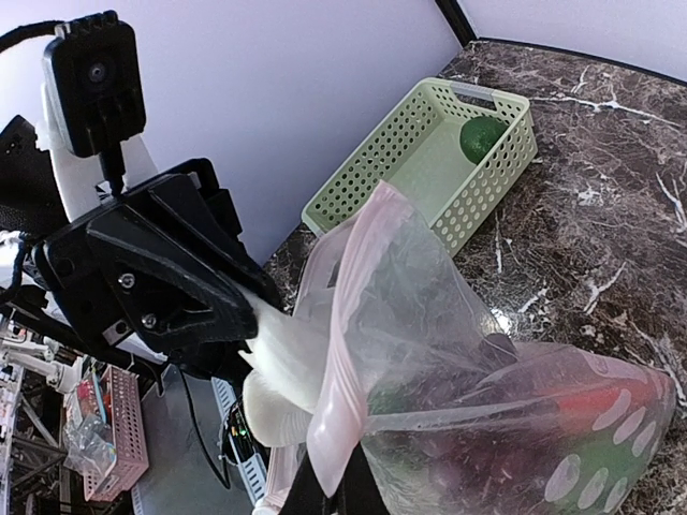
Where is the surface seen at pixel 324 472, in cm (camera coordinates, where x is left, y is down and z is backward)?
(0.2, 4.5, -6.8)

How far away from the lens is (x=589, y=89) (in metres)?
0.402

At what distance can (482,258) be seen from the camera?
41.1cm

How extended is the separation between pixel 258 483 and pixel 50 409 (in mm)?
3712

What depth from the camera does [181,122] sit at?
0.540m

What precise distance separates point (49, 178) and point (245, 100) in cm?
46.3

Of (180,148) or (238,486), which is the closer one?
(238,486)

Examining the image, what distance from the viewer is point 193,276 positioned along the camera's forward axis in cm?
11.0

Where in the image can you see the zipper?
(346, 354)

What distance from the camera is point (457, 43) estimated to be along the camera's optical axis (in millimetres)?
679

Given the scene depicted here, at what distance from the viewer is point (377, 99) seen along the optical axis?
671 millimetres

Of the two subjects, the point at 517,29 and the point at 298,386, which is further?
the point at 517,29

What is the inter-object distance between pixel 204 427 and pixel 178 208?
1.853 feet

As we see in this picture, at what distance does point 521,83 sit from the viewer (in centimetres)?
49.3

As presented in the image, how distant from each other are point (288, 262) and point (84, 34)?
1.833ft

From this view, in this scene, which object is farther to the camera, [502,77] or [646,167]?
[502,77]

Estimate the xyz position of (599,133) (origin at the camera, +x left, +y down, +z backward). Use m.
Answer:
(-0.342, -0.161, -0.369)

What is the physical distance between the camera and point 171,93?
51.0cm
